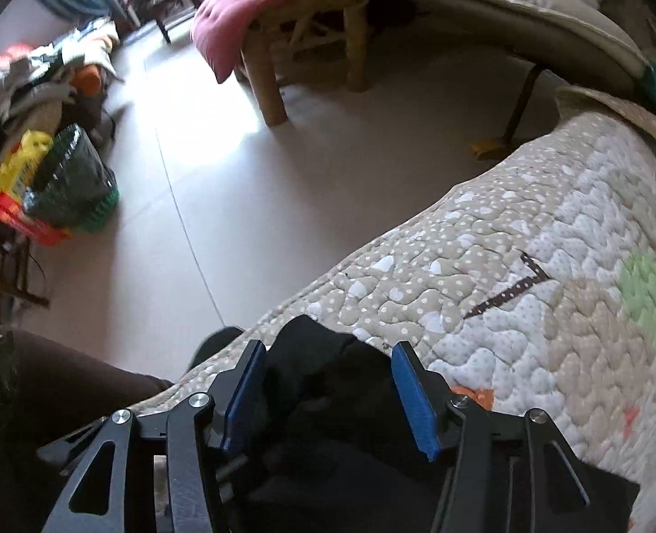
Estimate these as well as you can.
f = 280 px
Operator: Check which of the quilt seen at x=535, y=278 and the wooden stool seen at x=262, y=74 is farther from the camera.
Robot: The wooden stool.
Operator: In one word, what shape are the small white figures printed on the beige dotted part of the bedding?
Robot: Hearts
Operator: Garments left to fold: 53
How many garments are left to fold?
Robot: 53 garments
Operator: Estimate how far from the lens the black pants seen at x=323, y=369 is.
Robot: 11.9cm.
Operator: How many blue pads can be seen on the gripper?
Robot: Two
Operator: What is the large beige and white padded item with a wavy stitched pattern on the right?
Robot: It is a quilt.
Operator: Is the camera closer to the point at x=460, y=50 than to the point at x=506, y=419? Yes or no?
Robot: No.
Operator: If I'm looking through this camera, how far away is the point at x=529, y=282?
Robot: 13.1cm.
